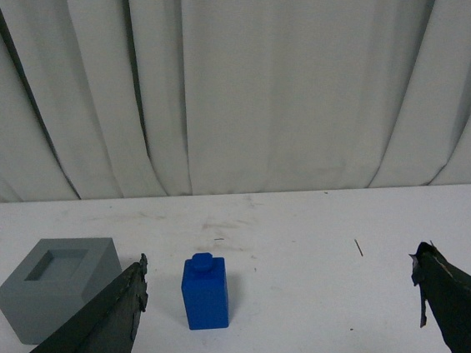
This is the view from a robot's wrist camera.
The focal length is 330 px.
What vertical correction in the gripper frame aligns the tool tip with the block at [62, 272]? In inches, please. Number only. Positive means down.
+7.6
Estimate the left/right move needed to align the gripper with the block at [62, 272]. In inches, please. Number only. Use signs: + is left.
+8.1
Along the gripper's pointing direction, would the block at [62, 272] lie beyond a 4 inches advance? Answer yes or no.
Yes
